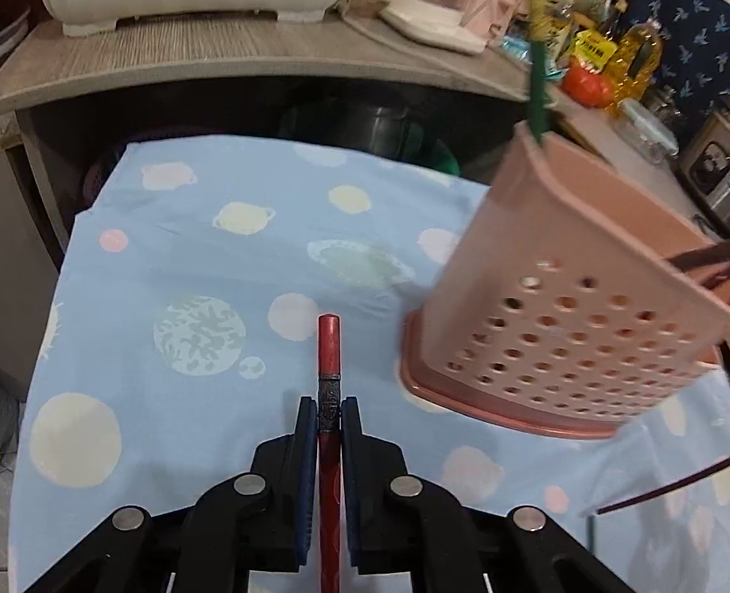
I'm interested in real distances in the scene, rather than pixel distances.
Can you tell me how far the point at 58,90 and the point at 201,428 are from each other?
12.56 inches

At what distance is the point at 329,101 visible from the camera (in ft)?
1.965

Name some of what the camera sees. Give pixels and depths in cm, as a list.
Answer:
- blue tablecloth (199, 247): 24.2 cm
- red chopstick (328, 467): 11.4 cm

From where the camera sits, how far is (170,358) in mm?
192

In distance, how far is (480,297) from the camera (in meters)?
0.167

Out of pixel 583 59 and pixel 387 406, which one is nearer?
pixel 387 406

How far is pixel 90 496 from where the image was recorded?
135 millimetres

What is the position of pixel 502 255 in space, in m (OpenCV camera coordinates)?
(0.055, -0.016, 0.150)

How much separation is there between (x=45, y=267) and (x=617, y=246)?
0.637m

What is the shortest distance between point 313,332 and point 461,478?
120 mm

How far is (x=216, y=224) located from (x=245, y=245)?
0.093 ft

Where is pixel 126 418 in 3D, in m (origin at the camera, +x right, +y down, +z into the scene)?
(-0.117, 0.061, 0.165)

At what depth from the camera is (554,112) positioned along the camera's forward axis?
22.23 inches

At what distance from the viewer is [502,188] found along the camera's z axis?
6.28 inches

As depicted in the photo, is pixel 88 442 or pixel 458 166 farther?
pixel 458 166

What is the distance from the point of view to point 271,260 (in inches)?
9.93

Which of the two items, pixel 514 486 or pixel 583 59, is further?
pixel 583 59

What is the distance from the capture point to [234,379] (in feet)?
0.649
